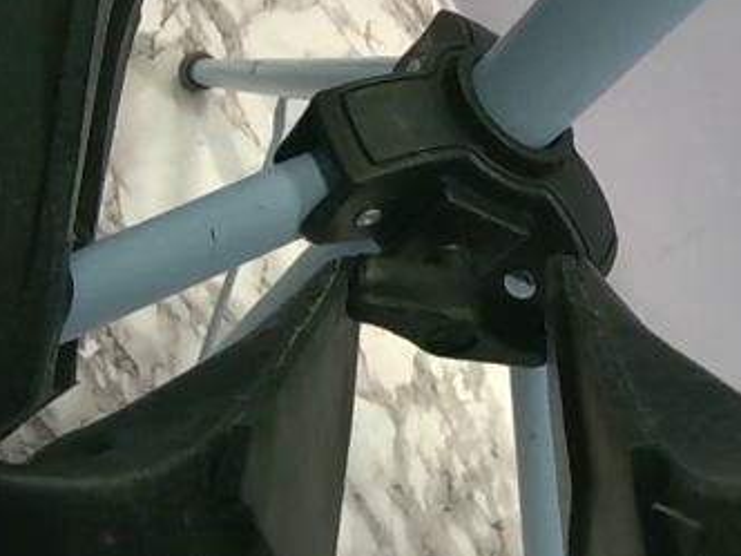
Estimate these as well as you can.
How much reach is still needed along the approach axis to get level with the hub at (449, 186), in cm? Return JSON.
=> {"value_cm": 0.9}
